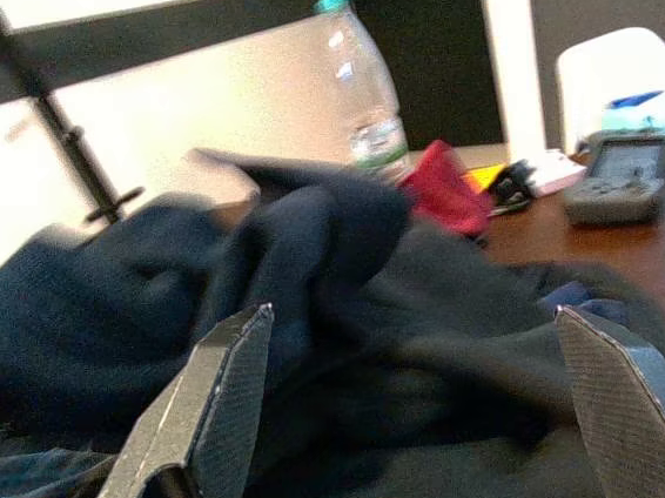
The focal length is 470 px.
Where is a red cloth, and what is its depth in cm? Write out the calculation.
Pixel: (448, 200)
Edges: (418, 163), (477, 234)
Apparent span = sqrt((477 - 418)**2 + (234 - 163)**2) = 92 px
True span ~ 8.1 cm
Depth = focal length * true span / apparent span = 470 * 8.1 / 92 = 41.4 cm
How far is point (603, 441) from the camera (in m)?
0.089
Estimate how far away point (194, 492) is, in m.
0.067
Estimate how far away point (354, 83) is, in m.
0.590
